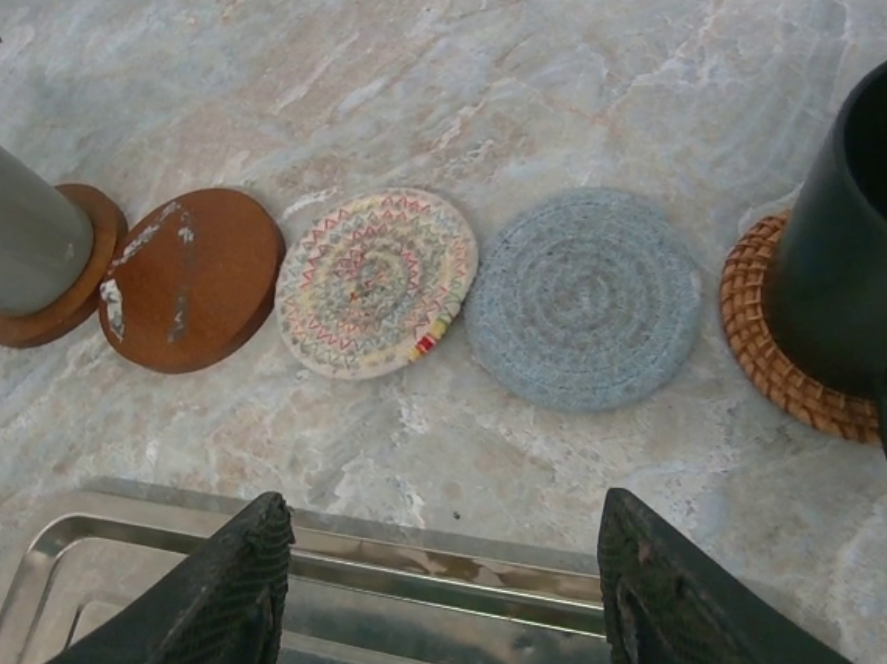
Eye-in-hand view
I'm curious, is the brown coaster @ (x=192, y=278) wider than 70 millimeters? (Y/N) Y
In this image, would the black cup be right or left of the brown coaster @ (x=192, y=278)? right
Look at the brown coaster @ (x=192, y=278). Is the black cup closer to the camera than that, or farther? closer
